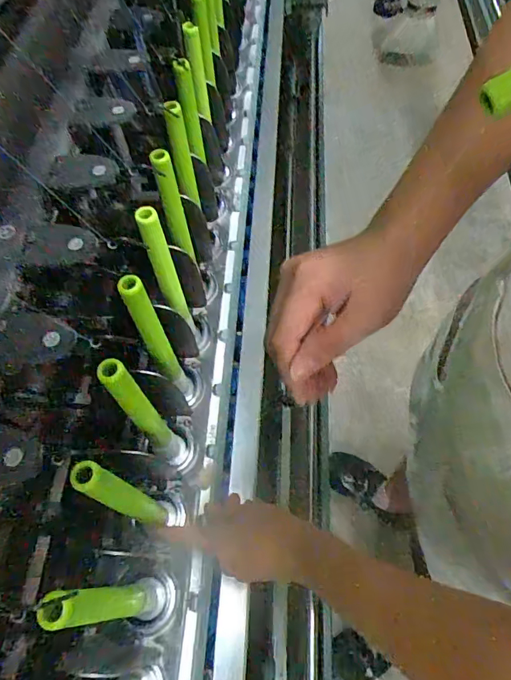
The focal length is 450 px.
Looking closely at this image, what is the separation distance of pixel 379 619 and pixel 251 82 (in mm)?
857

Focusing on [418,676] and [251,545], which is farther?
[251,545]

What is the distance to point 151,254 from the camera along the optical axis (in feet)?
1.39

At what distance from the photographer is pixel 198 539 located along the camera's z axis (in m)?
0.40

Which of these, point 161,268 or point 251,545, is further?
point 161,268

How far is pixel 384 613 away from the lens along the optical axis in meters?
0.32

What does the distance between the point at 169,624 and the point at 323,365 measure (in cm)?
31.6

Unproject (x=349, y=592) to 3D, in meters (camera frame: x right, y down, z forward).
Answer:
(0.071, 0.191, 0.341)

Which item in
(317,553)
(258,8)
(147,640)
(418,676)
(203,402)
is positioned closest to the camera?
(418,676)

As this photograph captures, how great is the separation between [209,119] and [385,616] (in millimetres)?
580

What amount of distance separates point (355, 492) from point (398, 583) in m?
0.08

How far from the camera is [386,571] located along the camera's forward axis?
0.33m

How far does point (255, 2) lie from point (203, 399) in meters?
0.92

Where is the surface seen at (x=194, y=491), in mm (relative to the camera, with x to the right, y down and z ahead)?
(-63, 158, 468)

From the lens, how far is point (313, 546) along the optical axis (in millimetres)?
371

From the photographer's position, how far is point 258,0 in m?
0.98

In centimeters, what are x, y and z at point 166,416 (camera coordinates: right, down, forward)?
(-9.9, 8.5, 49.8)

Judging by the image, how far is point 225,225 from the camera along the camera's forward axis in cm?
64.2

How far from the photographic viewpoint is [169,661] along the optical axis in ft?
1.31

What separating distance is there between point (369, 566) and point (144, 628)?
0.22 meters

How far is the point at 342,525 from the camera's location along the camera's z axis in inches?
14.43

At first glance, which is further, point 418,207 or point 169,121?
point 169,121

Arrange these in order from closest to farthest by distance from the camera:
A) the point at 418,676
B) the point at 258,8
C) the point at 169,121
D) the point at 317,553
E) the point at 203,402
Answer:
the point at 418,676
the point at 317,553
the point at 169,121
the point at 203,402
the point at 258,8
